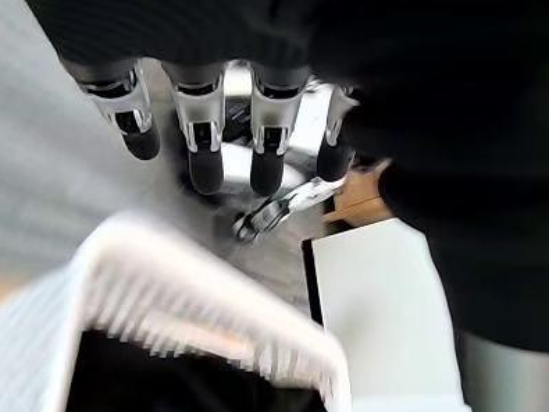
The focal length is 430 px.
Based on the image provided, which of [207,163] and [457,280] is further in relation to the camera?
[207,163]

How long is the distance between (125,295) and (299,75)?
0.612 feet

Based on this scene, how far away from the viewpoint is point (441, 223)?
0.232 feet

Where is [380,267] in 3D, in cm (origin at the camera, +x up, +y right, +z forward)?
(-20.9, 35.1, 144.7)

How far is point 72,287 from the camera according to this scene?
0.188 meters

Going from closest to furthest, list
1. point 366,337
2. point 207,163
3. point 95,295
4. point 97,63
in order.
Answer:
point 97,63
point 207,163
point 95,295
point 366,337

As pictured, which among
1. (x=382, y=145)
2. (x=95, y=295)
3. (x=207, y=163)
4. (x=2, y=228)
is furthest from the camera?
(x=2, y=228)

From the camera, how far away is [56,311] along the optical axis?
17.9 centimetres

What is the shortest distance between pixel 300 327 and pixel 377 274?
3.829 ft

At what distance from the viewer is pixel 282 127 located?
171mm

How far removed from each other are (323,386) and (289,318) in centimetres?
8.1

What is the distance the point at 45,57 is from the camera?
82.2cm

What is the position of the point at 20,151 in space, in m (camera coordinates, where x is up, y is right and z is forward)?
(0.092, -0.431, 0.732)

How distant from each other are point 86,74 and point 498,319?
0.346 feet

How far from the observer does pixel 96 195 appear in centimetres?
84.3

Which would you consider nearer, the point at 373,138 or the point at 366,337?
the point at 373,138

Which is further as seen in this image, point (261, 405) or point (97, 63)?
point (261, 405)

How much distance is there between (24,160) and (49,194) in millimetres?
66

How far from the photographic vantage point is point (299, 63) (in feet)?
0.282

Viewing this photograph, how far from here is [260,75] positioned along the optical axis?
0.110m

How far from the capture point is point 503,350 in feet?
0.251

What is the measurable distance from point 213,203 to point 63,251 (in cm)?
48.3

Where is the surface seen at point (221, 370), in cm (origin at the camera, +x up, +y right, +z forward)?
(-13.1, -4.2, 32.7)
